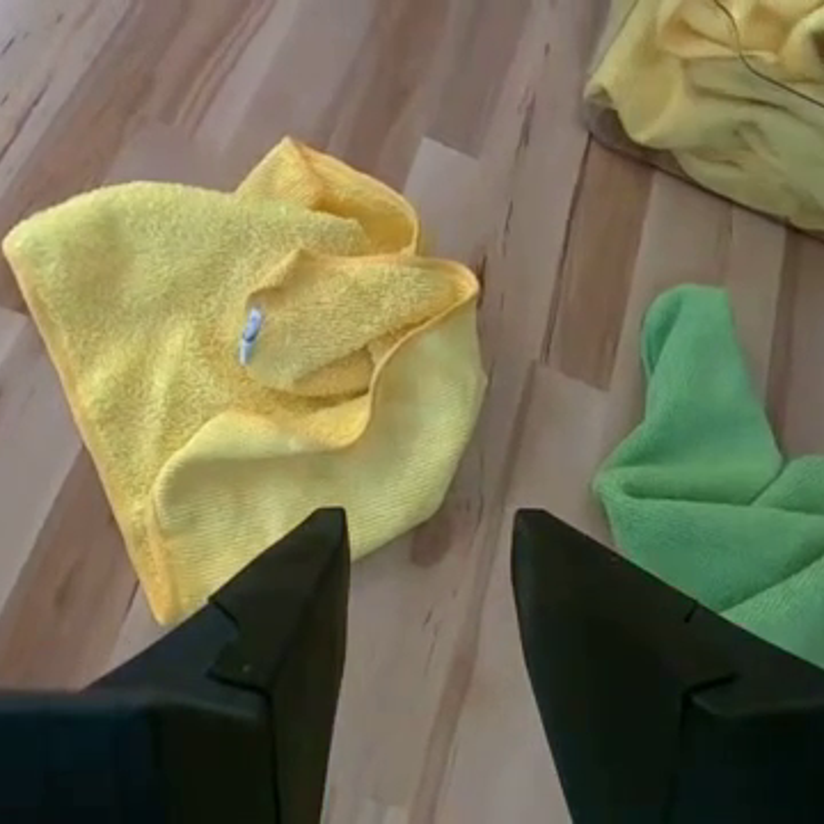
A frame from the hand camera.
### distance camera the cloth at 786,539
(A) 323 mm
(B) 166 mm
(A) 323 mm

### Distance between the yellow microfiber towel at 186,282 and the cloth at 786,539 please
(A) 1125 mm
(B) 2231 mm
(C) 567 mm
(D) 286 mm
(D) 286 mm

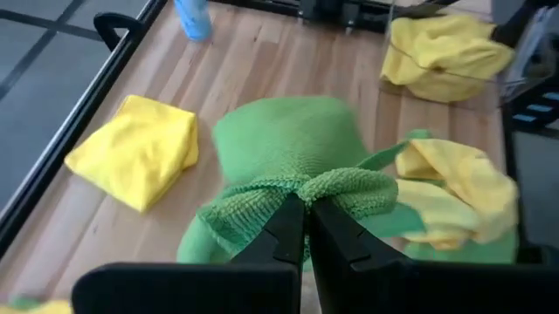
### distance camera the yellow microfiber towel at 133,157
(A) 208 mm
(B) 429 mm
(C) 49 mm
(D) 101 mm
(B) 429 mm

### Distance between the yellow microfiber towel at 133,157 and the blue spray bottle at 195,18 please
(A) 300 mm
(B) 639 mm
(A) 300 mm

